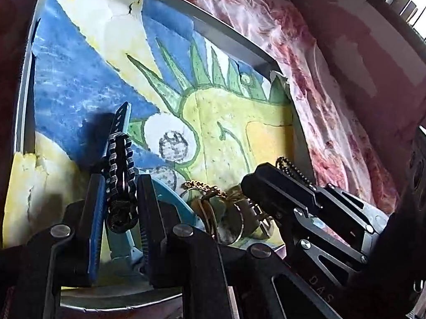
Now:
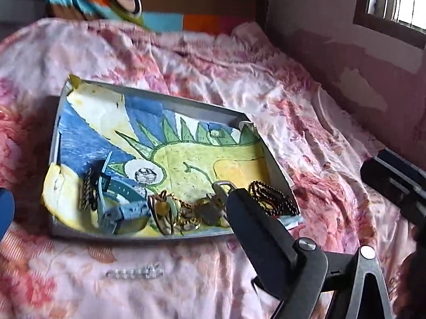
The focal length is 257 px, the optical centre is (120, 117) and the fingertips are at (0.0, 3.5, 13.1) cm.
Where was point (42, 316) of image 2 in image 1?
out of view
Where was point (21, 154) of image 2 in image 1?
out of view
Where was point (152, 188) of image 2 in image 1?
[183, 170]
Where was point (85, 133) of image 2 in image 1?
[79, 55]
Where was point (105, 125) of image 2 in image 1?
[111, 41]
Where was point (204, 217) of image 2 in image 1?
[235, 222]
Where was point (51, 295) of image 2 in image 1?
out of view
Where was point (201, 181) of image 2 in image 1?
[235, 155]
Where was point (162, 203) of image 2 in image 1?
[206, 203]
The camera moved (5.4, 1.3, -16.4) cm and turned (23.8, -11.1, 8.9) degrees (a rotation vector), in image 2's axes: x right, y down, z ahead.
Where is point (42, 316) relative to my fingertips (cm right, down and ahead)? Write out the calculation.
In image 1: out of view, so can't triangulate
Depth by eye ≈ 15.0 cm
Right of the camera ≈ -6.2 cm
Down from the camera ≈ 15.7 cm
From the fingertips = (right, down, depth) - fingertips = (-6.2, 15.7, 15.0) - (0.0, 3.5, 13.1) = (-6.2, 12.2, 1.9) cm
Between the fingers? no
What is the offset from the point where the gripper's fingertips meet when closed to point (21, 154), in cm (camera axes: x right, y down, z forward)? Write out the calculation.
In image 1: out of view, so can't triangulate
Depth by eye ≈ 31.4 cm
Right of the camera ≈ -12.9 cm
Down from the camera ≈ 4.8 cm
From the fingertips = (right, down, depth) - fingertips = (-12.9, 4.8, 31.4) - (0.0, 3.5, 13.1) = (-12.9, 1.3, 18.3) cm
Between the fingers? no
